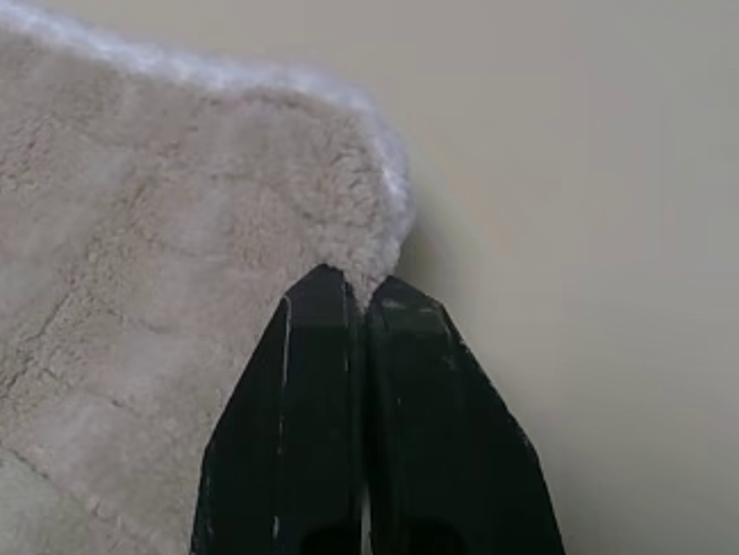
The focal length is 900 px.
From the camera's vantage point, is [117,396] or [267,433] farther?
[117,396]

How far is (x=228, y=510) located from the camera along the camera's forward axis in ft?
0.274

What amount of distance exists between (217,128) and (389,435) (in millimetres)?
77

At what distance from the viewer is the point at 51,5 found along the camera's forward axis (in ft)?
0.606

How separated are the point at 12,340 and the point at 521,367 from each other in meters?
0.089

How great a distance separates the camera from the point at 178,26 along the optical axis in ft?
0.618

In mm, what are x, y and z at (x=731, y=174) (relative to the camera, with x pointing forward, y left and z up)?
(195, -75, 22)

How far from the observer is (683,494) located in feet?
0.531

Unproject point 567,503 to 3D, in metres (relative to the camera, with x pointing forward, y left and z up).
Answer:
(0.158, -0.033, -0.038)

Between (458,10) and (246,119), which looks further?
(458,10)

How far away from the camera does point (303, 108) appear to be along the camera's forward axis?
0.149 meters

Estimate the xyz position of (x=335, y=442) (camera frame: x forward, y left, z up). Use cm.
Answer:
(9.1, 0.4, -1.7)

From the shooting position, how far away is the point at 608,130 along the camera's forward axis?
0.640 feet

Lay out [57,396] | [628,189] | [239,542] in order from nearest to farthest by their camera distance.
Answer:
[239,542] < [57,396] < [628,189]

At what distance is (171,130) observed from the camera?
0.151 m

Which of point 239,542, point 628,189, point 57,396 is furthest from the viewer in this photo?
point 628,189

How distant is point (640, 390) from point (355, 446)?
93 millimetres

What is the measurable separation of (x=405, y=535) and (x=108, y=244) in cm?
8.1

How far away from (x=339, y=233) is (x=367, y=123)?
0.063 ft

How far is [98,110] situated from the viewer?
152 millimetres

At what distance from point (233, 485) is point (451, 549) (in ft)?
0.069

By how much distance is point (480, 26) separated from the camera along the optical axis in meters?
0.203

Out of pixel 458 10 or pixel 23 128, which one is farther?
pixel 458 10
